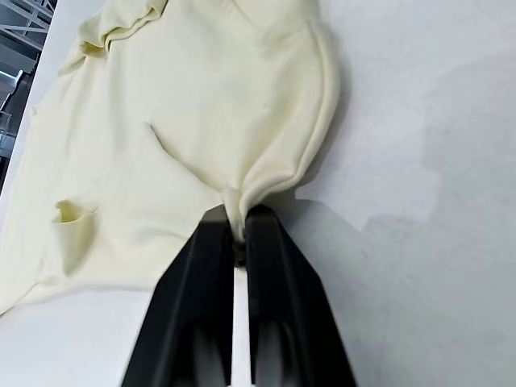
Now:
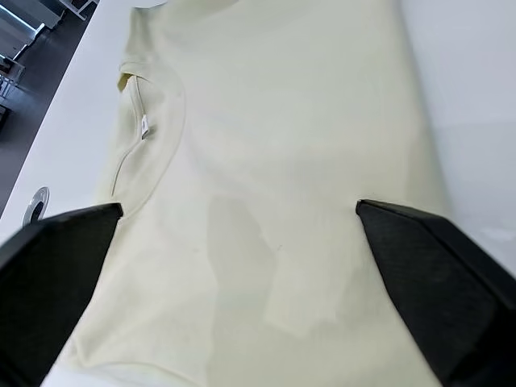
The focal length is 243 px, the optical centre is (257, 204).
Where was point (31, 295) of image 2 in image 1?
on the gripper
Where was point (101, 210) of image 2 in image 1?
on the gripper
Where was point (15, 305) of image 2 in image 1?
on the gripper
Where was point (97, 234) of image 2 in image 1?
on the gripper
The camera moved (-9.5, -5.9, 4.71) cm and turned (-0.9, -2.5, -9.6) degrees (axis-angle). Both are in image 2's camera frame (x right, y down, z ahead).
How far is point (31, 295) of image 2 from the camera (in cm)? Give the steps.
Match in image 1: it moves with the camera, so can't triangulate
Estimated depth ≈ 5.7 cm
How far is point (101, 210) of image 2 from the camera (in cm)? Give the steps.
Match in image 1: it moves with the camera, so can't triangulate
Estimated depth ≈ 9.0 cm
